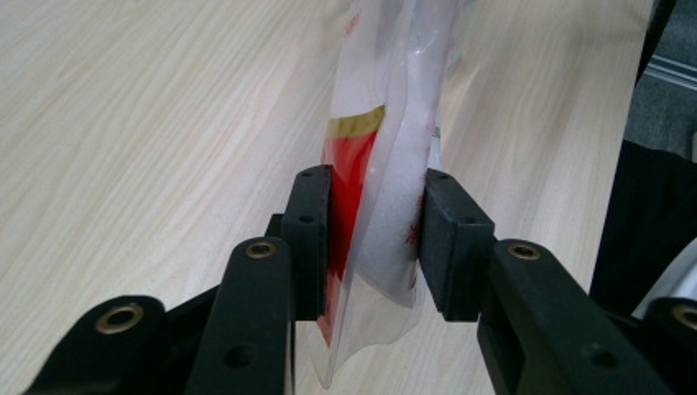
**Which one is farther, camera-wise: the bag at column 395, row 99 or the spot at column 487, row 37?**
the spot at column 487, row 37

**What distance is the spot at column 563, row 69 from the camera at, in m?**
0.293 metres

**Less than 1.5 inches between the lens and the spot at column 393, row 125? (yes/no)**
no

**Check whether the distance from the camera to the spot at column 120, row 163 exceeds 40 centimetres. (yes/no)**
no

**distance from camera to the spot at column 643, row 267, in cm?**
29.8 centimetres

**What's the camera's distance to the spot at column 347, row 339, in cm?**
11.6 centimetres

